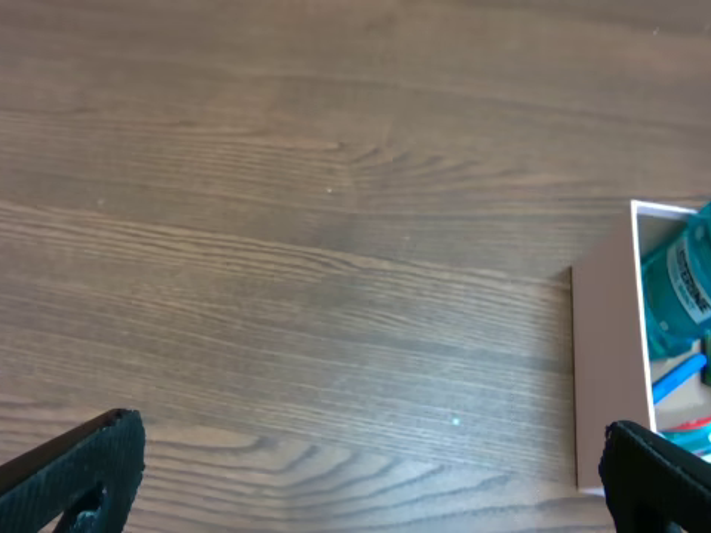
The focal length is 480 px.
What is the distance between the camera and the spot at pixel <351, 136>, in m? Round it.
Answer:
Looks like 0.48 m.
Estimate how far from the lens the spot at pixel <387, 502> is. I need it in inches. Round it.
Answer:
That's 13 in.
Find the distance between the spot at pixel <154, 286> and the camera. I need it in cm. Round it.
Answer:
Depth: 40 cm.
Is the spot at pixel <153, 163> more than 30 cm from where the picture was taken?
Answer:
yes
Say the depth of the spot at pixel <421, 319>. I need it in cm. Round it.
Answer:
Looks like 39 cm.
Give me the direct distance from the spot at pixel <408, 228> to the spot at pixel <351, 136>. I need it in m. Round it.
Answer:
Straight line: 0.12 m.
